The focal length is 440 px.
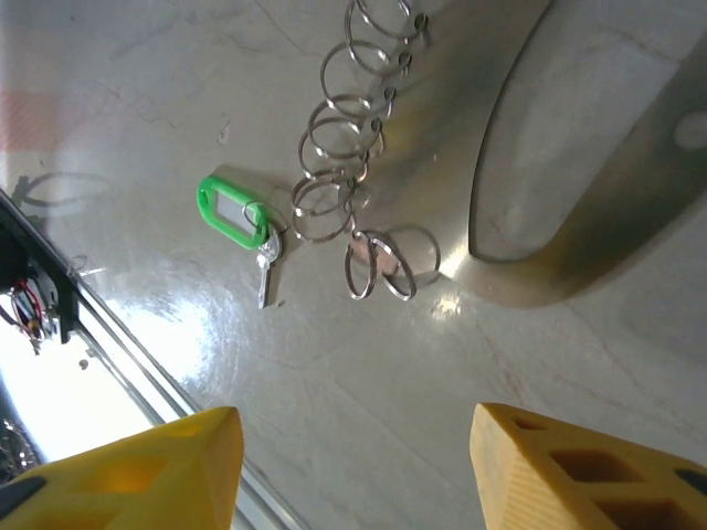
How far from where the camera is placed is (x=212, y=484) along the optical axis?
0.246 ft

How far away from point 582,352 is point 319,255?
9.4 centimetres

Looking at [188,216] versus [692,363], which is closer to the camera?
[692,363]

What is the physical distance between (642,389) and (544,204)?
5.3cm

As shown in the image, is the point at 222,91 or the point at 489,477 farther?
the point at 222,91

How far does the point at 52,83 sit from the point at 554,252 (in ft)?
1.01

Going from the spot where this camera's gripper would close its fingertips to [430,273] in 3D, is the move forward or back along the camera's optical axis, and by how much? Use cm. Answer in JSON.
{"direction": "forward", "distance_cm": 4.6}

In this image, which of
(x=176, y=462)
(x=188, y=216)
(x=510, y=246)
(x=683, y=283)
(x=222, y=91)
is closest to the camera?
(x=176, y=462)

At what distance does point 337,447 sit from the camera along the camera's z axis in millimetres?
189

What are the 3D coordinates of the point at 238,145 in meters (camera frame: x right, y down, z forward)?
(-0.046, -0.050, 0.179)

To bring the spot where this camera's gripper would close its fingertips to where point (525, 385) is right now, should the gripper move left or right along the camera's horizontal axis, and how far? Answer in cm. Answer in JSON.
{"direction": "right", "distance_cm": 5.1}

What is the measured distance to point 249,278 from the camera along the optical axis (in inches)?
7.76

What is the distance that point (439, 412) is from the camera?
15.0 cm

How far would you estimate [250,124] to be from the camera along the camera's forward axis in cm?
17.2

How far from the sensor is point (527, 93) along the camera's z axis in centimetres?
10.8

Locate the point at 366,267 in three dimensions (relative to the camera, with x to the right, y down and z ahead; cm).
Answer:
(0.6, 0.0, 15.4)

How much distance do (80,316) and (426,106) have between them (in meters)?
0.34

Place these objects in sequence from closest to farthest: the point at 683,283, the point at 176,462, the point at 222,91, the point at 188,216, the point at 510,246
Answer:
the point at 176,462 < the point at 683,283 < the point at 510,246 < the point at 222,91 < the point at 188,216

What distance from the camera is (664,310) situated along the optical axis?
0.334ft

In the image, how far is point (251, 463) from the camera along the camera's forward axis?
0.24 m

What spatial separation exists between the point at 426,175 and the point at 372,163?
0.065 feet

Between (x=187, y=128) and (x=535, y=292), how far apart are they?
0.536 feet

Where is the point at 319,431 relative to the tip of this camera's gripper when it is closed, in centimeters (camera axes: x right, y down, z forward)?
(-1.4, 3.9, 10.1)

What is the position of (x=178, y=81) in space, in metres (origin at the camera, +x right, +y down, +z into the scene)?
(-0.076, -0.083, 0.193)

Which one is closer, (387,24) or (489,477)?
(489,477)

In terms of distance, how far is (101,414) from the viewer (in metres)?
0.38

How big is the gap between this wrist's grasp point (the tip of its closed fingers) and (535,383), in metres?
0.06
